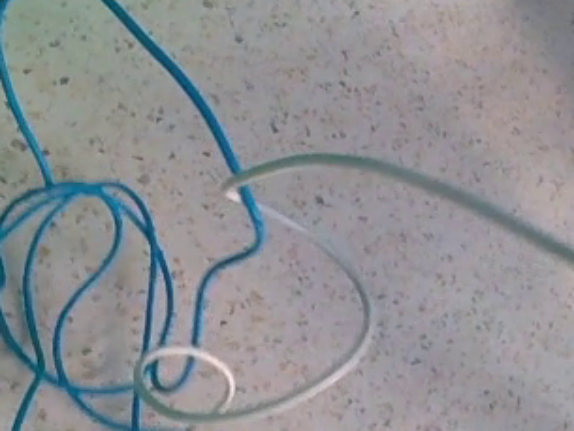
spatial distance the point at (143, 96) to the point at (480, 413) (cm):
17.1
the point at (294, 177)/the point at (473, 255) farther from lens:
point at (473, 255)
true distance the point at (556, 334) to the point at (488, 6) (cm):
17.8
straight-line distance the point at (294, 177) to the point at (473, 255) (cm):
9.4
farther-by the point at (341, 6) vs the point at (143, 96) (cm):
8.4
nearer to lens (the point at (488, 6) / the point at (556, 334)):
point at (556, 334)
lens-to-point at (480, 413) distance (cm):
28.4
